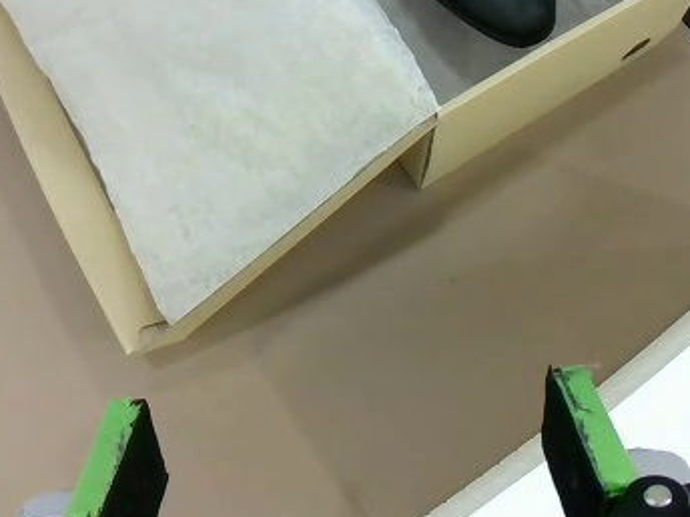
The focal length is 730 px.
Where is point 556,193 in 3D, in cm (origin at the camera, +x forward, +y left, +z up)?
(45.2, -13.6, 4.1)

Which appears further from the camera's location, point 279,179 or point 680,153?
point 680,153

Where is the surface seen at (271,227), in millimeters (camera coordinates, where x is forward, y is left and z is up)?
(384, 39, 16)

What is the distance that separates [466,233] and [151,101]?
0.212 meters

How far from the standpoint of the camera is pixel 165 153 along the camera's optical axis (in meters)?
0.427

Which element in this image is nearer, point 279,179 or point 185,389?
point 279,179

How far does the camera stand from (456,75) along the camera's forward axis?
1.542ft

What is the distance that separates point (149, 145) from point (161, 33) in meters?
0.070

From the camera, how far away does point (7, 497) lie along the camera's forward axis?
1.381 ft

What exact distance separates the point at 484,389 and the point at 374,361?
2.70 inches

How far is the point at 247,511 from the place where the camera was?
16.38 inches

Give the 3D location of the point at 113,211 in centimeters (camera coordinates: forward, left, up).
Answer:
(46.4, 15.3, 3.0)

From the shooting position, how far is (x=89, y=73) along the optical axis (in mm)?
456

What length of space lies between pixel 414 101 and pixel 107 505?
26.8 cm

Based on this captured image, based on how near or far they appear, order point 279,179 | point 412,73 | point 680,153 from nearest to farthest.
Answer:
point 412,73 → point 279,179 → point 680,153

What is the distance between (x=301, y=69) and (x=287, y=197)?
2.67 inches

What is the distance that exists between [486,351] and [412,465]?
0.269 ft

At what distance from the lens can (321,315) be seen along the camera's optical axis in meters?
0.441

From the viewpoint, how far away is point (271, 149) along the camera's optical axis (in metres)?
0.384

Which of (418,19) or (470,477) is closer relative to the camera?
(470,477)

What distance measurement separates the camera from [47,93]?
47.8 cm

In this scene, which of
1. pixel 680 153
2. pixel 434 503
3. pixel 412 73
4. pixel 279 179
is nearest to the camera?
pixel 412 73

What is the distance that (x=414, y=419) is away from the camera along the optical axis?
0.425m
